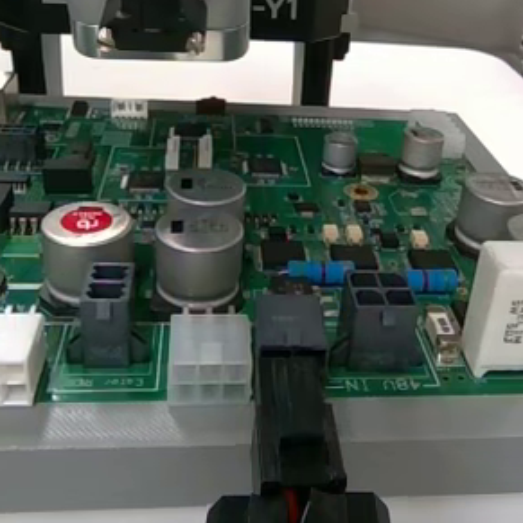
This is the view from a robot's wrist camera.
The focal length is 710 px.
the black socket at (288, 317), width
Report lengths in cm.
About 1.2 centimetres.

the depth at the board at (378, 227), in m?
It's roughly 0.178 metres from the lens.

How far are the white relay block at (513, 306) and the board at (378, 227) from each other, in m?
Approximately 0.059 metres.

